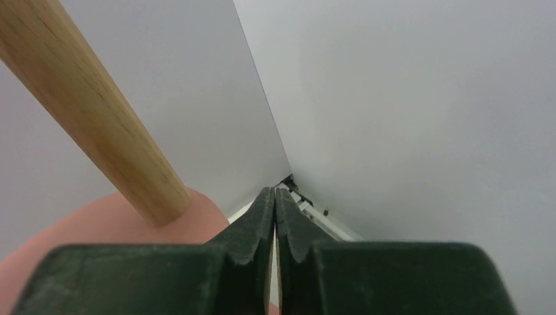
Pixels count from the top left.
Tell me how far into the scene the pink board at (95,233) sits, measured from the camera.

Approximately 7.1 in.

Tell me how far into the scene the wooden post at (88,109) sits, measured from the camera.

Approximately 4.7 in.

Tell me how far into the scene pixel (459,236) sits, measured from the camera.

Approximately 9.9 in.

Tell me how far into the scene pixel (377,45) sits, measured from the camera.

Approximately 8.4 in.

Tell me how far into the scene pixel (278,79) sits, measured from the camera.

Approximately 13.9 in.

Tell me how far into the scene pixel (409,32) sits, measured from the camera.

Approximately 7.4 in.

